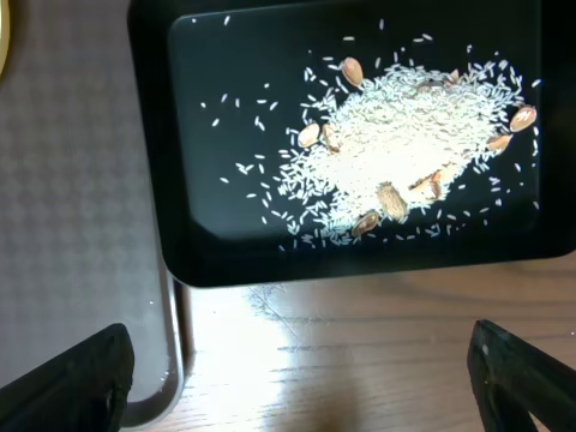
[INFO] front-most of point (79, 222), point (147, 21): point (147, 21)
[INFO] true distance point (274, 378) to point (79, 222): 0.188 m
[INFO] point (94, 65) depth estimate: 0.264 m
[INFO] line length point (223, 179) to point (78, 257): 0.124 m
[INFO] lens-to-point (78, 257) distance: 0.288 m
[INFO] depth to point (223, 179): 0.276 m
[INFO] point (231, 127) z-depth: 0.269 m
